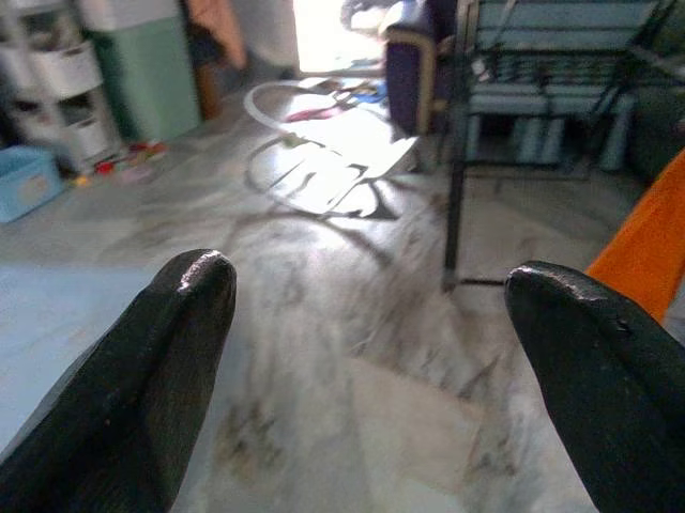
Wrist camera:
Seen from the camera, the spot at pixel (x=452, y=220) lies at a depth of 1.166 metres.
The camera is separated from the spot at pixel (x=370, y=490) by 0.822 metres.
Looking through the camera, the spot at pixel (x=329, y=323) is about 1.151 metres away.
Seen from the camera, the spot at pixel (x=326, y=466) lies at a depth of 0.855 metres.
